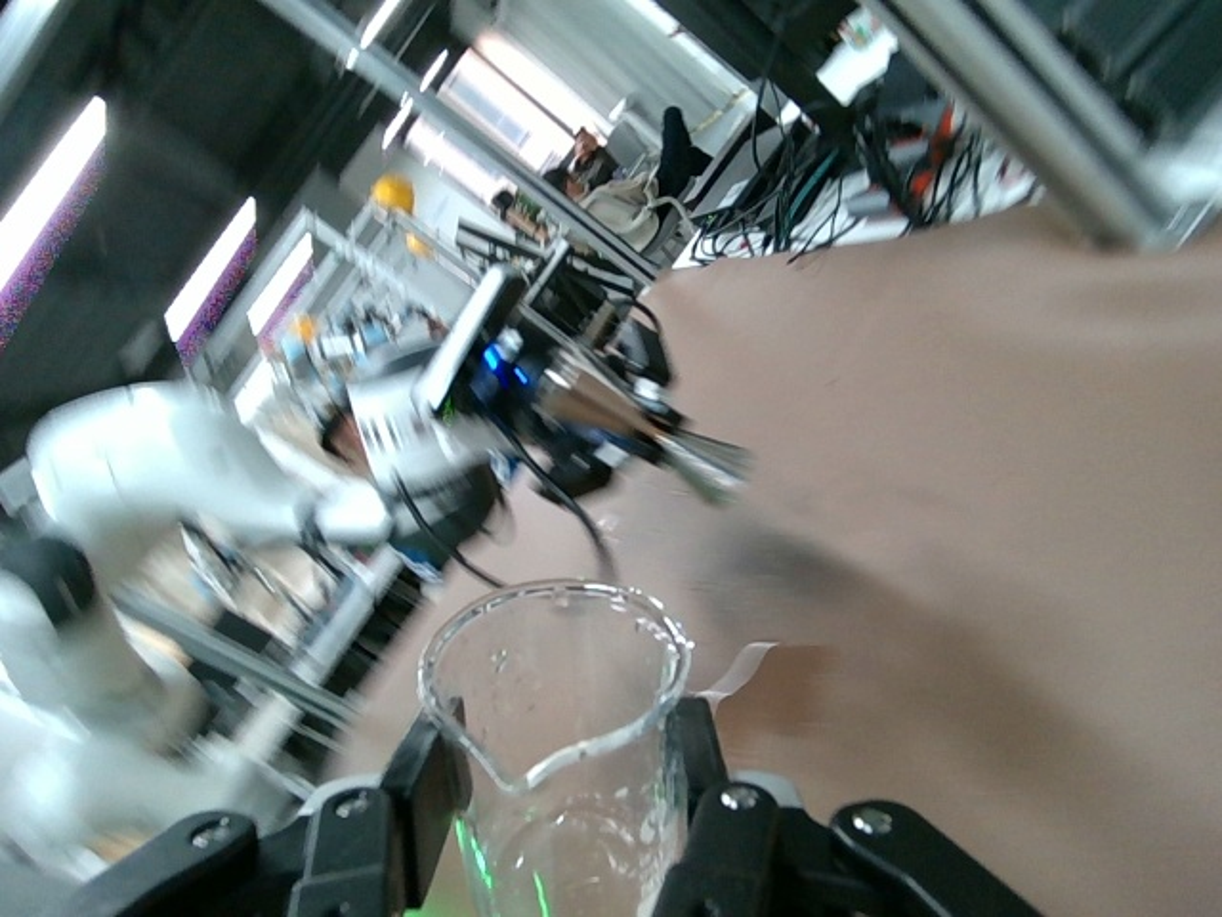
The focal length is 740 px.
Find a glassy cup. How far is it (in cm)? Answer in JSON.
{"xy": [562, 673], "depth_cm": 16.4}
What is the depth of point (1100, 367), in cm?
43.2
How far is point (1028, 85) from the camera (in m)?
0.405
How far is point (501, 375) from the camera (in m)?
0.407
